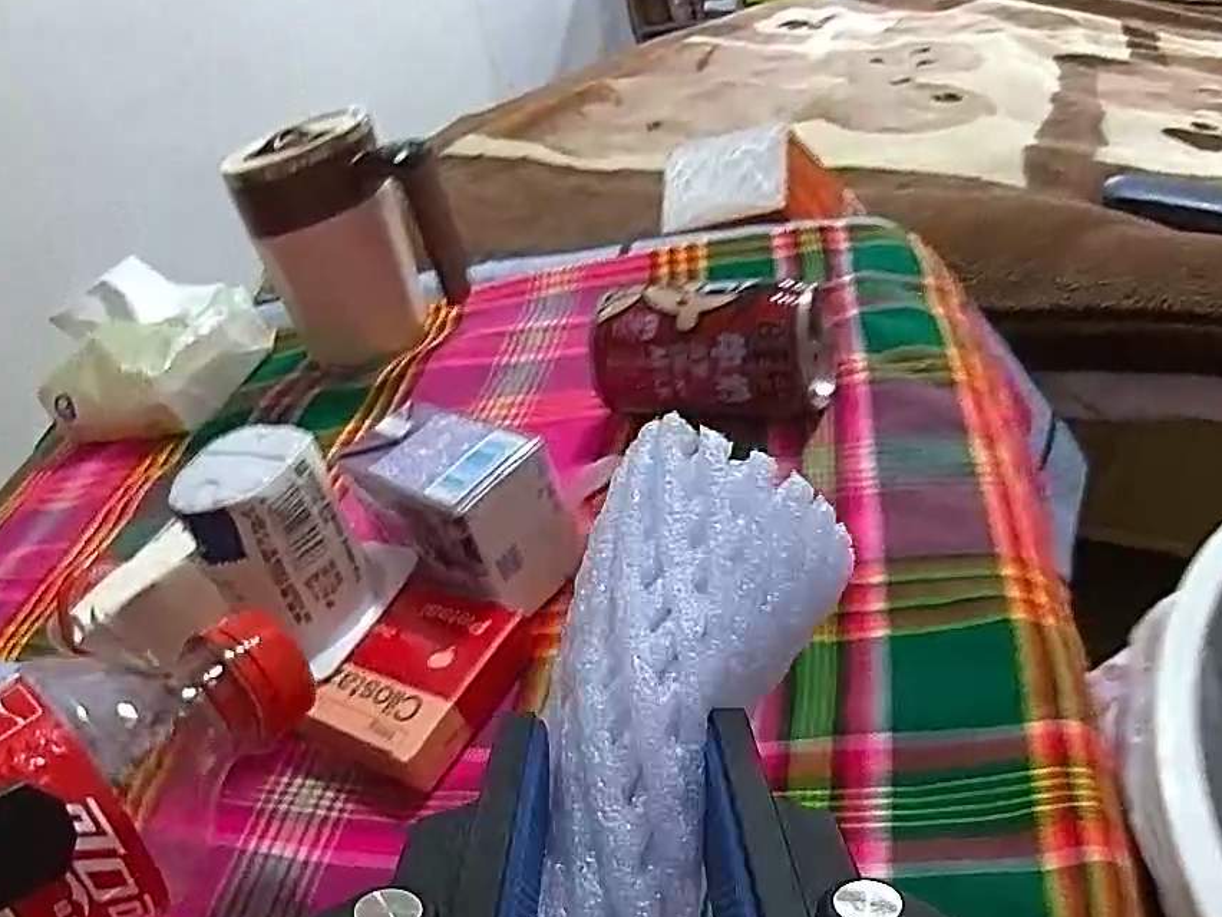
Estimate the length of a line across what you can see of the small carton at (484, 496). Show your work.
Real size ≈ 5.0 cm
Endpoints: (420, 550), (543, 447)
Size in the image = √((543 - 420)² + (550 - 447)²) = 160 px
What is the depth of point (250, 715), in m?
0.18
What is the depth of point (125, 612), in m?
0.27
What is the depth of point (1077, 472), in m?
0.52
